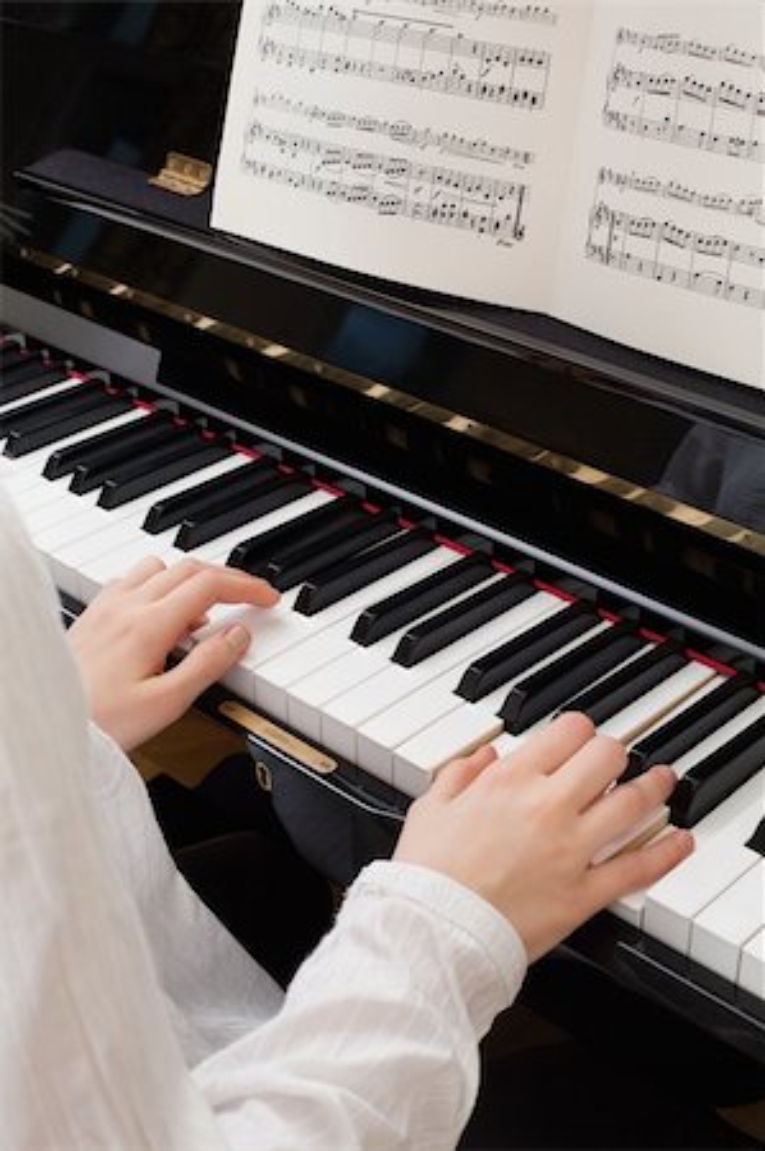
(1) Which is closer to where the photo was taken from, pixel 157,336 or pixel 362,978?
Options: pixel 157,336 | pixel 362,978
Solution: pixel 362,978
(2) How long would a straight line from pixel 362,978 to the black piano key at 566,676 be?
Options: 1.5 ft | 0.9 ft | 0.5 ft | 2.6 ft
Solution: 0.9 ft
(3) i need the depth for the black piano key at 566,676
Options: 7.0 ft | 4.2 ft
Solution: 4.2 ft
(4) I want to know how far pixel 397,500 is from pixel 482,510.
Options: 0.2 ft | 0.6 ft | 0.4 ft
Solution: 0.2 ft
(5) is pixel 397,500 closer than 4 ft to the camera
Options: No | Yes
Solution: No
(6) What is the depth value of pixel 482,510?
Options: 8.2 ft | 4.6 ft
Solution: 4.6 ft
